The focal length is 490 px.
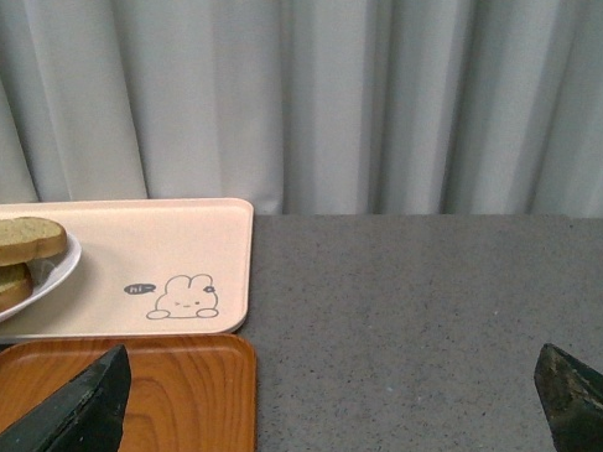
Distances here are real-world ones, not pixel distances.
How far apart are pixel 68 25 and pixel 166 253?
264 millimetres

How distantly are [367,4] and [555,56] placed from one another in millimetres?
228

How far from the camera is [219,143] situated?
611 mm

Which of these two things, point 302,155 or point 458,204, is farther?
point 458,204

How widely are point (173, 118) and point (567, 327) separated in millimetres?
479

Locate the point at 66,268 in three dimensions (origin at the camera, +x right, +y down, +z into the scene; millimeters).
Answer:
(-232, 41, 475)

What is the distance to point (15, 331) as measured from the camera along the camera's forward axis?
1.454 feet

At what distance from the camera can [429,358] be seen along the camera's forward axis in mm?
418

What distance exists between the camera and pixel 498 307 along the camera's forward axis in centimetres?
48.0

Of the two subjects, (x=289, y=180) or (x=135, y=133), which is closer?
(x=135, y=133)

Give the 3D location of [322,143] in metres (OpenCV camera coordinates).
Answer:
(0.026, -0.103, 0.621)

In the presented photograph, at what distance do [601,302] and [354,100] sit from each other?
337mm

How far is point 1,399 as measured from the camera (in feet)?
1.219

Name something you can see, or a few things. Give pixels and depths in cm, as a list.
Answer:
- orange tray (146, 438): 34.0 cm

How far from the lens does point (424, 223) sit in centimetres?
63.0

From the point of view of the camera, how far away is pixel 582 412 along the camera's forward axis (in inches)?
3.37

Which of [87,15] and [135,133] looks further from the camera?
[135,133]

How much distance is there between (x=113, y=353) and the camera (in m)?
0.092
